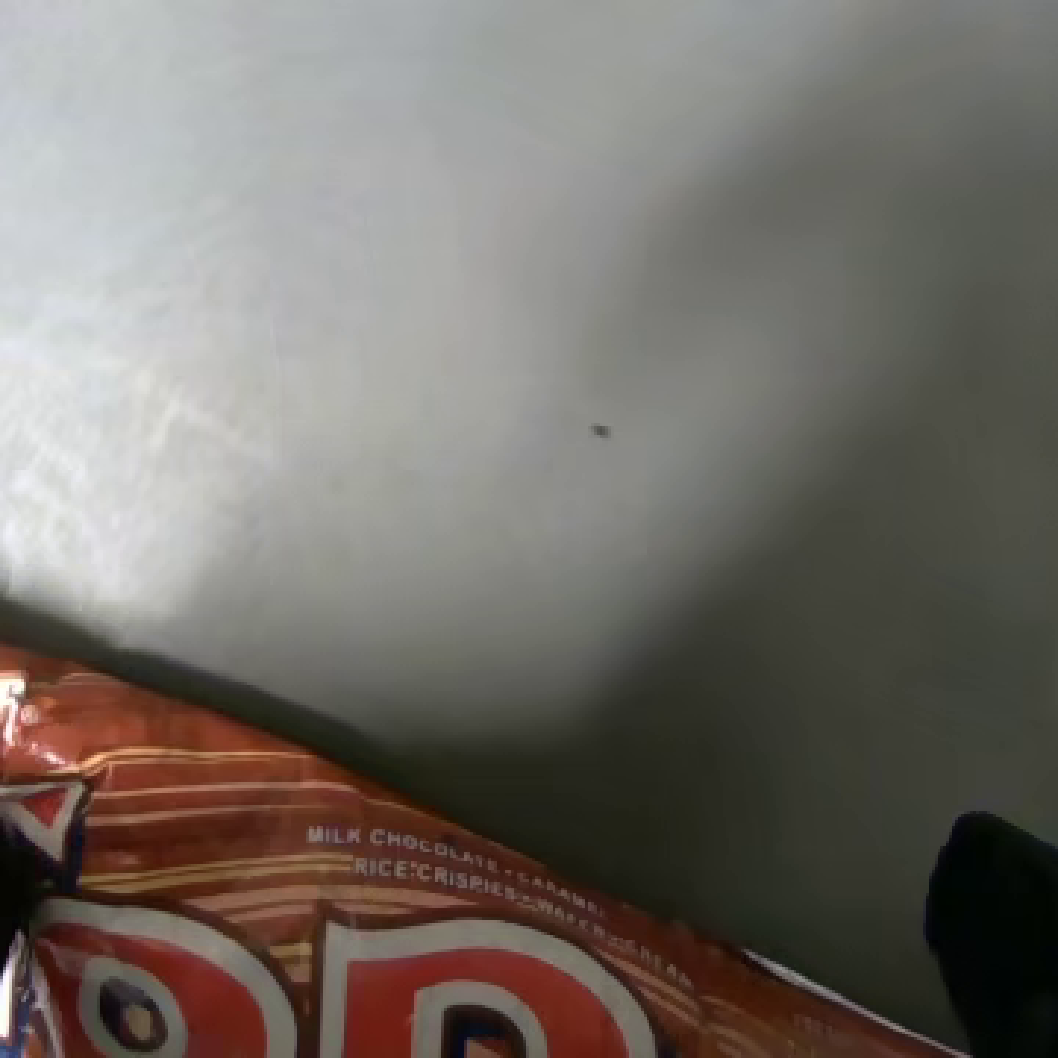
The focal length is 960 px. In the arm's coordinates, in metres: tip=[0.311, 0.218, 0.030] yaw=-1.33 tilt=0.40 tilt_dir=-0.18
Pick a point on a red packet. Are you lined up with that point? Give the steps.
Red packet: at (254, 912)
Spot straight below the gripper: (454, 863)
Error right in the picture: about -0.020 m
Error up in the picture: about -0.003 m
Picture right, in the arm's axes = (cos(yaw), sin(yaw)) = (cos(-1.33), sin(-1.33)) = (0.238, -0.971)
Picture up, in the arm's axes = (-sin(yaw), cos(yaw)) = (0.971, 0.238)
Move = error right * picture right + error up * picture up = -0.020 * (0.238, -0.971) + (-0.003) * (0.971, 0.238) = (-0.008, 0.019) m
Target = tip + move = (0.311, 0.218) + (-0.008, 0.019) = (0.303, 0.237) m
Length of the move = sqrt((-0.008)^2 + 0.019^2) = 0.021 m
Lined up (within 0.02 m)? 0.021 >= 0.02, so no
